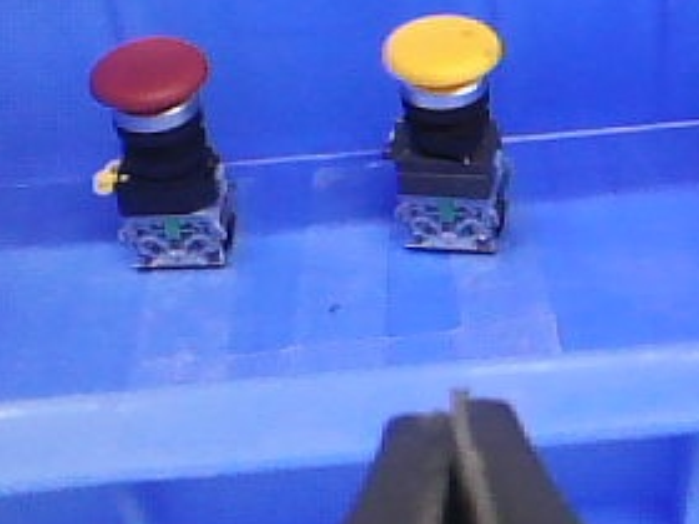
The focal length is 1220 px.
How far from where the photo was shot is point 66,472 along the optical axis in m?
0.144

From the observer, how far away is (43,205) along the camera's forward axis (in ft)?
1.533

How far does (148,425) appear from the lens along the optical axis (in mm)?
148

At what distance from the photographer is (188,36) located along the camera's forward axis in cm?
44.1

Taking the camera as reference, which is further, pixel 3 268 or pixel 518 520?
pixel 3 268

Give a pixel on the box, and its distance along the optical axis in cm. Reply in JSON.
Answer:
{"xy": [388, 390], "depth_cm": 14.7}

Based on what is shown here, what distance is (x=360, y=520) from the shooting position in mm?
94

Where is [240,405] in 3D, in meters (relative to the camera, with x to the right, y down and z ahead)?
(-0.013, 0.017, 0.148)

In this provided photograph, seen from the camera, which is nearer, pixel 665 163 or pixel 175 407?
pixel 175 407

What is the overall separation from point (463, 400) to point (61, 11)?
353mm

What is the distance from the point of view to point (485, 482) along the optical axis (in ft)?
0.319

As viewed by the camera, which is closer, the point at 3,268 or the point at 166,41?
the point at 166,41

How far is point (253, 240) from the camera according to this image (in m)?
0.435

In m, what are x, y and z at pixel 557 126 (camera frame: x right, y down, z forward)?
(0.080, -0.052, 0.460)

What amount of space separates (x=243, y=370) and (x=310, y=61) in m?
0.124

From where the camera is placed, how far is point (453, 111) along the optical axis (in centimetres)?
38.2

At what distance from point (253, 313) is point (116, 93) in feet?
0.273
